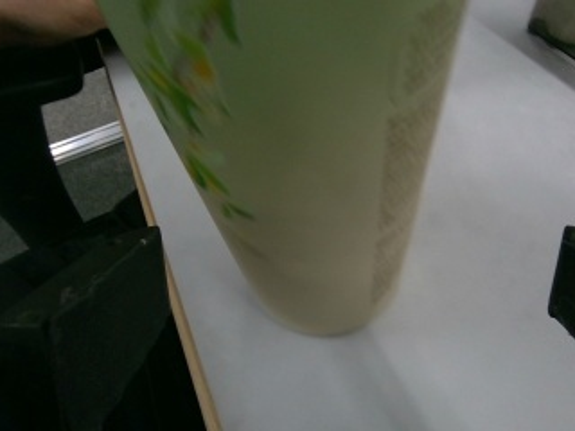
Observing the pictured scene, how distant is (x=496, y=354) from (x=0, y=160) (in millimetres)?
445

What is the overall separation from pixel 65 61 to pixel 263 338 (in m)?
0.307

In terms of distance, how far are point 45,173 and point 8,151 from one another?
1.99 inches

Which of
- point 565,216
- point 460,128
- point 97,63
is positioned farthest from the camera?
point 97,63

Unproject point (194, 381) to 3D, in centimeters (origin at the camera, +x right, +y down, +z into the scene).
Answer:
(-4.1, 7.5, 17.9)

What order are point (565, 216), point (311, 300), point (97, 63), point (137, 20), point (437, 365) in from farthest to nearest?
point (97, 63) > point (565, 216) > point (437, 365) > point (311, 300) > point (137, 20)

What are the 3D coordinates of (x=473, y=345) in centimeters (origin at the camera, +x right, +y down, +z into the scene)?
(8.5, 6.0, 17.1)

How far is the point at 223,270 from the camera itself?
0.699 ft

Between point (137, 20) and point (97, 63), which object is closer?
point (137, 20)

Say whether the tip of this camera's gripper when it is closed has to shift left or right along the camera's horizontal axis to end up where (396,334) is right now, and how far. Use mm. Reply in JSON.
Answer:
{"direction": "right", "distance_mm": 32}

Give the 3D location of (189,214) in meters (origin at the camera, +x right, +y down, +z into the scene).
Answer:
(-0.057, -0.001, 0.238)

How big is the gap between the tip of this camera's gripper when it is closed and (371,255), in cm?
1.8

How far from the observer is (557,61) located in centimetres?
26.5

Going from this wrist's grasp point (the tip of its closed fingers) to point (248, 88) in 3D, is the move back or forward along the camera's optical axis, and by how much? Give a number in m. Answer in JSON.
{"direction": "back", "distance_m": 0.043}

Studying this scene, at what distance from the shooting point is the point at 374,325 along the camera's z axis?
0.183m

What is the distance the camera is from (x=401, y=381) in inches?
6.60

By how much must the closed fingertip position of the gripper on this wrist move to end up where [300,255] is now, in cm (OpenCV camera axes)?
(-1.5, 0.4, 0.6)

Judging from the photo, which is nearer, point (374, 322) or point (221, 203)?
point (221, 203)

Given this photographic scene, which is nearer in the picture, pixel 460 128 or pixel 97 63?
pixel 460 128

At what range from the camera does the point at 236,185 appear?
0.093 metres

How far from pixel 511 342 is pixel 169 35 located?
0.182 metres

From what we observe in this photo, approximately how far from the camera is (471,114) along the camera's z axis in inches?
9.80

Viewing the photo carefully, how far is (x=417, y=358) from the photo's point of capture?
0.172 metres

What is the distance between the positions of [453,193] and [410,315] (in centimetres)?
7.9

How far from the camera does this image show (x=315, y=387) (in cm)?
17.3

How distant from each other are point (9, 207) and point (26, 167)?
6.4 centimetres

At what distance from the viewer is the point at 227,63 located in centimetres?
6.4
